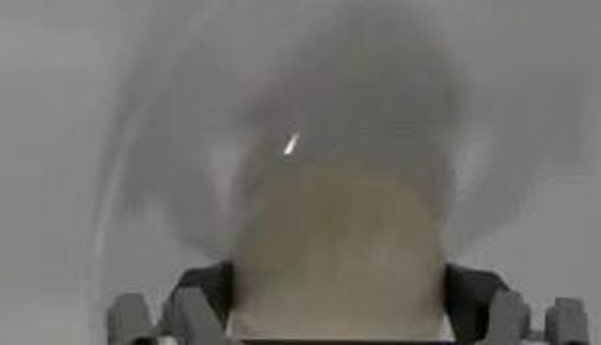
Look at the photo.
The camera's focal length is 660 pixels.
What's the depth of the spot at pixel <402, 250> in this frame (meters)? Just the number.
0.226
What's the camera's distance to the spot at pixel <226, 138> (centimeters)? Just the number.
23.3
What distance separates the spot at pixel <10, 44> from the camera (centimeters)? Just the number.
24.0
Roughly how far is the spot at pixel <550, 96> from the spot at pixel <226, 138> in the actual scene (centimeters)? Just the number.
11.9
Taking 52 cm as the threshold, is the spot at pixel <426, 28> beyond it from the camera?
No.
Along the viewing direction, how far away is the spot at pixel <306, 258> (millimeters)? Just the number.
227
